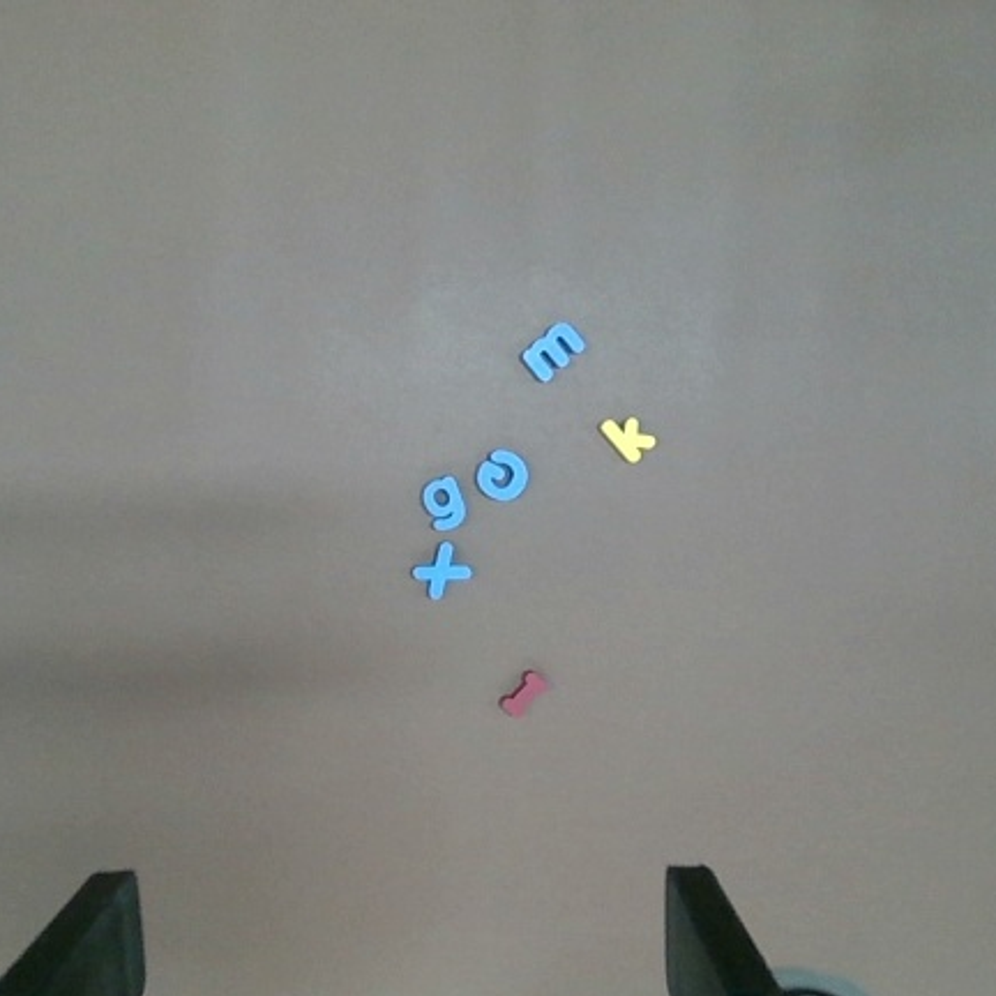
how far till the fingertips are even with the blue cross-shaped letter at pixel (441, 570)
about 0.421 m
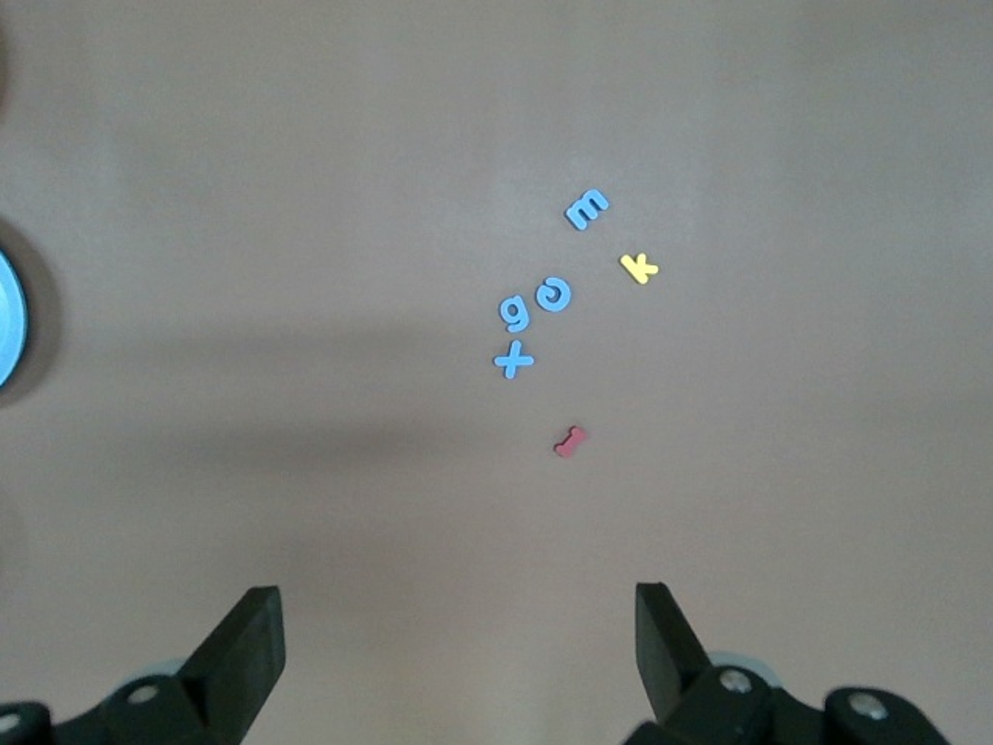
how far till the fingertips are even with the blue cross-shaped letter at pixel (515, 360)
about 0.425 m
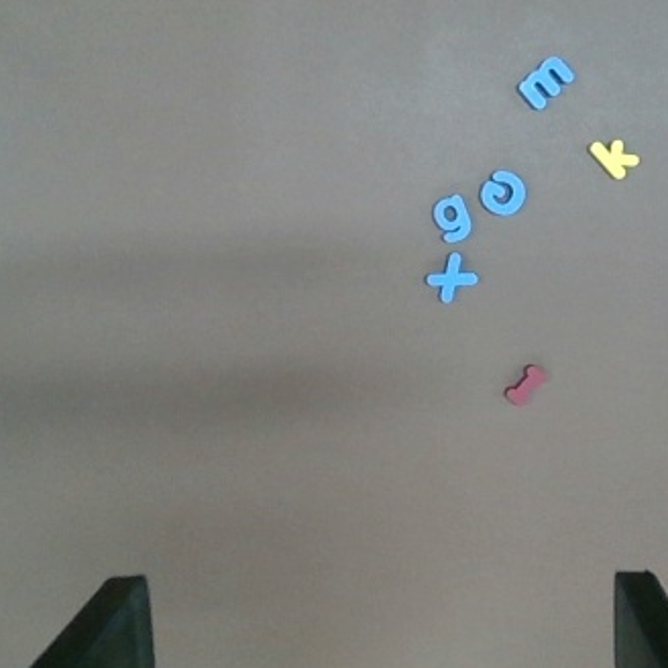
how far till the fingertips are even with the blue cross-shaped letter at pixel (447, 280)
about 0.432 m
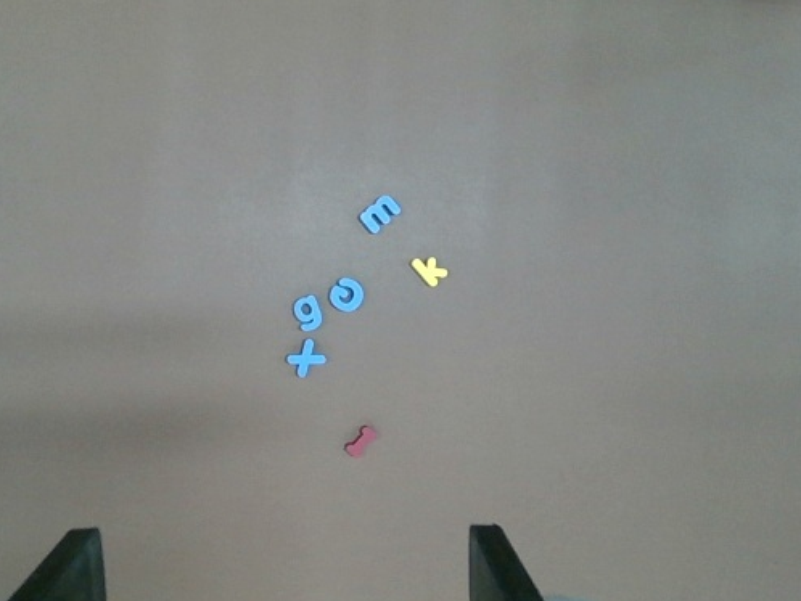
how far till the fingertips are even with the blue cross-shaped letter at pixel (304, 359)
about 0.443 m
